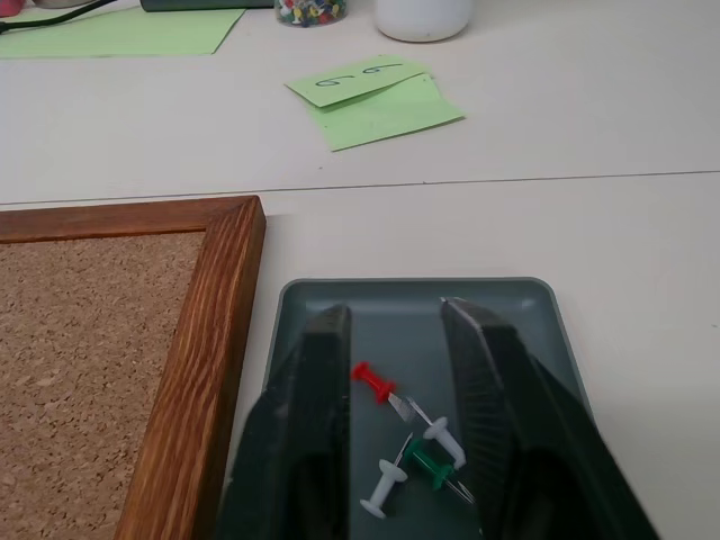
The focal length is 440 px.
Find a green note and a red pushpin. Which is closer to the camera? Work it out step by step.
Green note: pixel (411, 106), depth ~ 26.5 cm
Red pushpin: pixel (384, 388), depth ~ 13.4 cm
Comparison: 13.4 < 26.5
Answer: red pushpin
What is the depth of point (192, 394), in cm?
12.8
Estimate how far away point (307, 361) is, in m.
0.07
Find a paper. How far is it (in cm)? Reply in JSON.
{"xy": [326, 89], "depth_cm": 27.9}
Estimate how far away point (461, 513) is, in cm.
11.5
